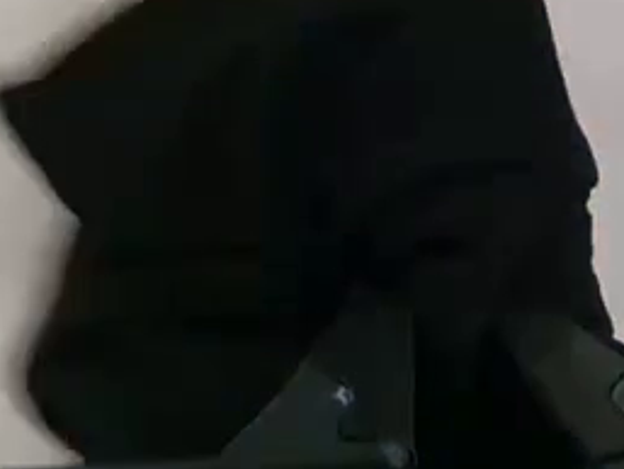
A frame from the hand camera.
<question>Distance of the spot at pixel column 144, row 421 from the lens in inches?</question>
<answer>Around 6.3 in</answer>
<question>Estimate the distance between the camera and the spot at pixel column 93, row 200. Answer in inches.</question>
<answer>Around 6.5 in</answer>
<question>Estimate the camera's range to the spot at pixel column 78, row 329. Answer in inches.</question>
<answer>Around 6.5 in</answer>
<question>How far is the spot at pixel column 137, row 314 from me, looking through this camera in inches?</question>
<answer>Around 6.3 in</answer>
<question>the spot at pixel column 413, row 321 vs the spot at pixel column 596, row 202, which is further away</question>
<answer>The spot at pixel column 596, row 202</answer>
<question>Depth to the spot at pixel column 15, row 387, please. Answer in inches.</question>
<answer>Around 7.5 in</answer>
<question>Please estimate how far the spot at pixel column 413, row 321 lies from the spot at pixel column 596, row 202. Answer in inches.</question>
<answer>Around 4.8 in</answer>
